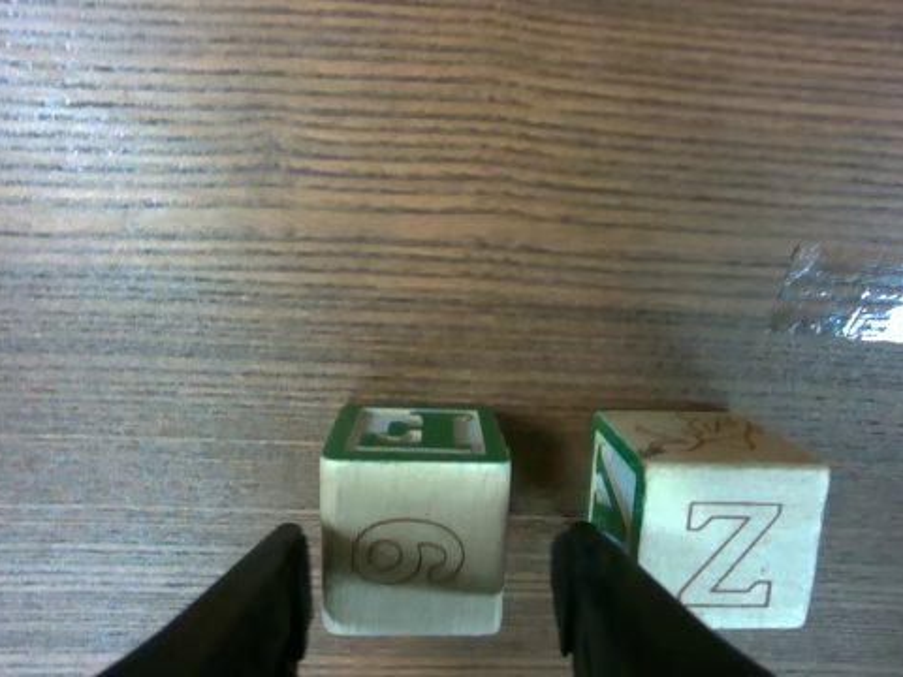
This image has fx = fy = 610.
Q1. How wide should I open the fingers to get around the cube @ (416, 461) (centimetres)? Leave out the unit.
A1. 2.8

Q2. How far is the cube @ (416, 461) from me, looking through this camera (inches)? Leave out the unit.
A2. 3.7

